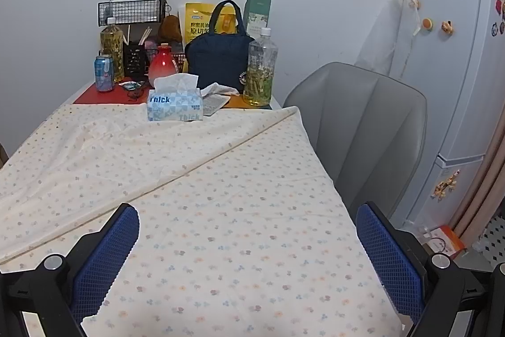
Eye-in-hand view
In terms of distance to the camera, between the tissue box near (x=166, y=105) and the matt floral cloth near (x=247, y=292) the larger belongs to the tissue box.
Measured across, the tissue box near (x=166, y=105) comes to 7.2 cm.
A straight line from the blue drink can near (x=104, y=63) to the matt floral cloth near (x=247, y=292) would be 76.9 cm long.
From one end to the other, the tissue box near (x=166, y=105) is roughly 13.5 cm.
